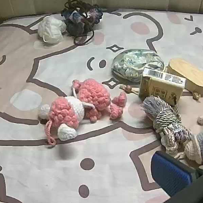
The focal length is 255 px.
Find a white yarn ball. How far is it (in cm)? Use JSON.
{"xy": [50, 30], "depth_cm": 54.3}
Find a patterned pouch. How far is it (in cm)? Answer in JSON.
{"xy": [134, 64], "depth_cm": 45.6}
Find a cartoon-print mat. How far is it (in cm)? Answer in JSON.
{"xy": [34, 193], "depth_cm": 35.3}
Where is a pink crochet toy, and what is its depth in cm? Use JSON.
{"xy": [81, 106], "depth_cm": 40.6}
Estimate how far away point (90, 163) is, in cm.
37.3
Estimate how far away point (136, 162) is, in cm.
36.5
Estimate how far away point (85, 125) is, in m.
0.420
